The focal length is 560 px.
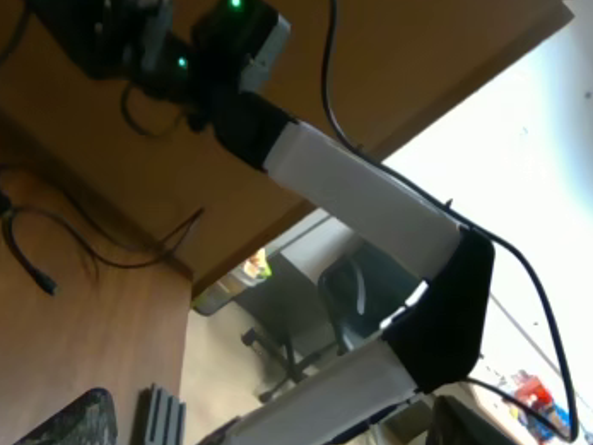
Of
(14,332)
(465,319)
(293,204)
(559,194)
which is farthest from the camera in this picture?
(559,194)

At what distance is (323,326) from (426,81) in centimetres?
232.0

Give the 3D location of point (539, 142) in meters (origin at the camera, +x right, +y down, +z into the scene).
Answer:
(1.212, -0.397, 2.792)

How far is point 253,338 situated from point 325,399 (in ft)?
8.403

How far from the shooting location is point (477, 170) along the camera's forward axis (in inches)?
112.82

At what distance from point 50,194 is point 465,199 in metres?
2.453

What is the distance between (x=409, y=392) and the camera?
46.9 cm

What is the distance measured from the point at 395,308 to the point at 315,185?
232.3 cm

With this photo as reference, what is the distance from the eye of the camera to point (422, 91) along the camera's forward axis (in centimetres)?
90.0

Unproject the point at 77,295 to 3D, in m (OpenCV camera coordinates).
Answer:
(-0.301, 0.100, 0.755)

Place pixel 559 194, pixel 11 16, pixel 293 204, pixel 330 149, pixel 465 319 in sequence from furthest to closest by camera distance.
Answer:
pixel 559 194 > pixel 293 204 > pixel 11 16 > pixel 330 149 > pixel 465 319

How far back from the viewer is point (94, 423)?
0.260ft

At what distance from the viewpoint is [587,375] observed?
3516 millimetres

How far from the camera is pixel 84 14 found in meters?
0.440

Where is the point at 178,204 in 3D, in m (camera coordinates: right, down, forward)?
(-0.213, -0.032, 1.001)

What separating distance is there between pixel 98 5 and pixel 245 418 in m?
0.389

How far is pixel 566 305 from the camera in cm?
326.9

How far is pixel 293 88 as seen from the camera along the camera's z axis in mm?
896

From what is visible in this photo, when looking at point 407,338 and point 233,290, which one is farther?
point 233,290

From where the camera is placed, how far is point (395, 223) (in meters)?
0.472

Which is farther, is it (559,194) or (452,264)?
(559,194)

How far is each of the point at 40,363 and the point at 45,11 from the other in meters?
0.399

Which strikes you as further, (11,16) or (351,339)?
(351,339)
